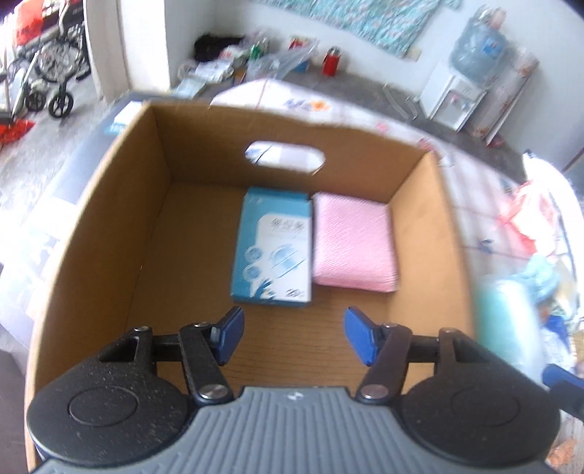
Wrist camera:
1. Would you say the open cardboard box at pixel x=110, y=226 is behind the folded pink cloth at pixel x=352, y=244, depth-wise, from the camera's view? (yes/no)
no
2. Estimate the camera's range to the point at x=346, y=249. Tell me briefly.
26.8cm.
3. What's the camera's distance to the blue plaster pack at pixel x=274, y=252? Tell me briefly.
Around 26.3cm.
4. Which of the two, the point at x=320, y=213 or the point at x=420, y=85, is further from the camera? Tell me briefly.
The point at x=420, y=85, I'd say.
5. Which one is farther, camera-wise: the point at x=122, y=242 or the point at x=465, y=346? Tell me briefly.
The point at x=122, y=242 is further away.
